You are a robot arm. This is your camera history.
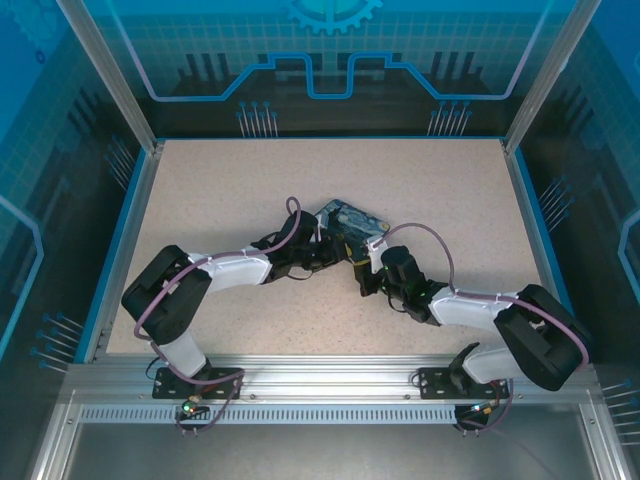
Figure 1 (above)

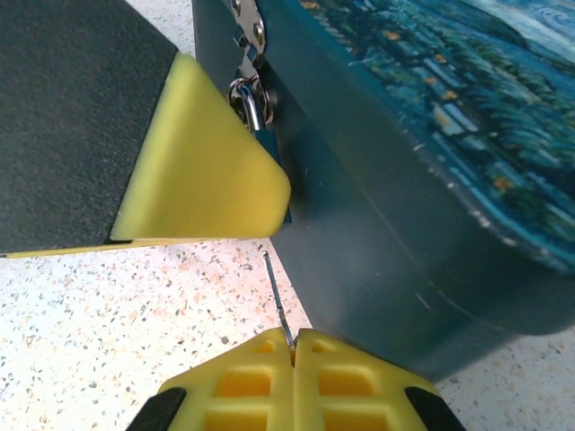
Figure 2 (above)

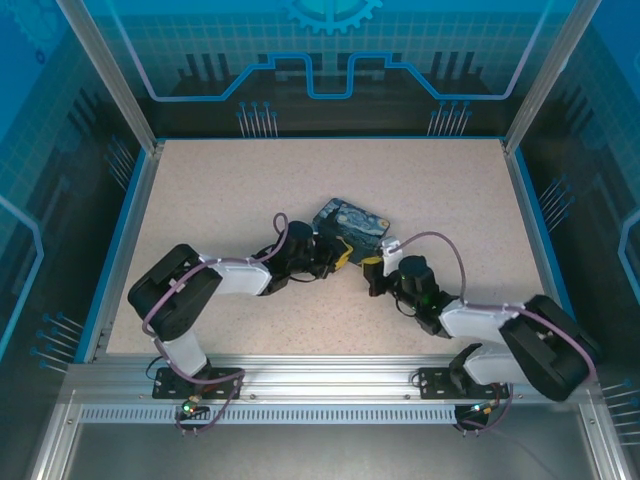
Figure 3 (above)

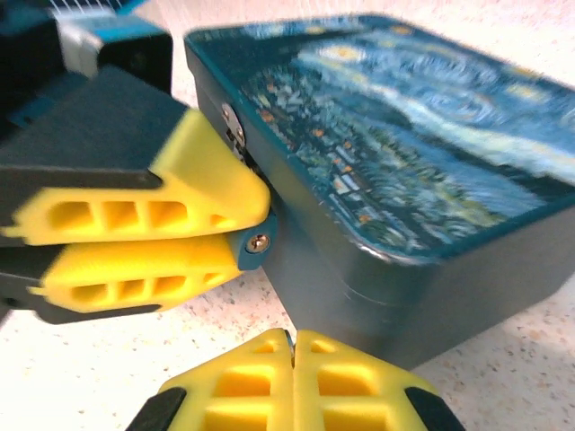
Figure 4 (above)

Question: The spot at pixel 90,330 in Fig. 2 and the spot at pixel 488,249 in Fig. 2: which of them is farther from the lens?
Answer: the spot at pixel 90,330 in Fig. 2

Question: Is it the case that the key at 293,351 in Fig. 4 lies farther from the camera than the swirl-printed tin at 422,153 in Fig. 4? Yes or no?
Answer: no

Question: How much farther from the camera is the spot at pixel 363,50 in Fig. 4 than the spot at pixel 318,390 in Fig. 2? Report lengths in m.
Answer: 0.099 m

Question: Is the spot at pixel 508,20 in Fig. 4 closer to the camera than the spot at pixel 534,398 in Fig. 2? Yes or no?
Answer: no

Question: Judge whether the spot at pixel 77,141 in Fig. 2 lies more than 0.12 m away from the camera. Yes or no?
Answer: no

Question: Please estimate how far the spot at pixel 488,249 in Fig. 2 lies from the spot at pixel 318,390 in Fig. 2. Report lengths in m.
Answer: approx. 0.039 m

